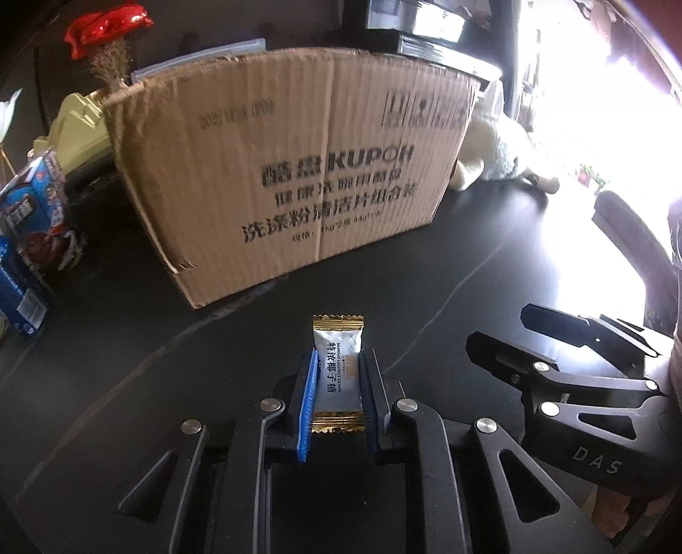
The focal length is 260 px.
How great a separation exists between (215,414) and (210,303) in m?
0.08

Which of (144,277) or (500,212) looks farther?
(500,212)

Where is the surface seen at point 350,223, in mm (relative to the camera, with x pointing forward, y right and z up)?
(186, 9, 48)

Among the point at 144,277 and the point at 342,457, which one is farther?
the point at 144,277

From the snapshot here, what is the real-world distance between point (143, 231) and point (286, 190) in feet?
0.66

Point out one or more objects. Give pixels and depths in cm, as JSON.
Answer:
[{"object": "black table", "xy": [489, 264], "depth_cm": 22.3}, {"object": "brown cardboard box", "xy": [298, 179], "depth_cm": 13.3}, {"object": "small white candy", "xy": [338, 372], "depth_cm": 11.5}]

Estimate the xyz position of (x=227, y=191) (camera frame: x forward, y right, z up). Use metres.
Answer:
(0.116, -0.055, 0.049)

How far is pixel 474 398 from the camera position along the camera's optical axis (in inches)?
5.77

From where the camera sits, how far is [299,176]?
132mm

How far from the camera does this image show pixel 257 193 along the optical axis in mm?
127

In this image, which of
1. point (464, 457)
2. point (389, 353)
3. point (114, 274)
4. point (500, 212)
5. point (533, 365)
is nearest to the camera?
point (464, 457)

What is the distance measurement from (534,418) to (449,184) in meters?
0.30

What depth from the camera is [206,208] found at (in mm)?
117

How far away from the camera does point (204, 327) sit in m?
0.17

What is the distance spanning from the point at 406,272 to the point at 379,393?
139 mm

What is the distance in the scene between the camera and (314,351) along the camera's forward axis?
11.7 cm

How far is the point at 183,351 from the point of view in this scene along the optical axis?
0.503ft

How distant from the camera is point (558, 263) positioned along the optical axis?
0.24 meters
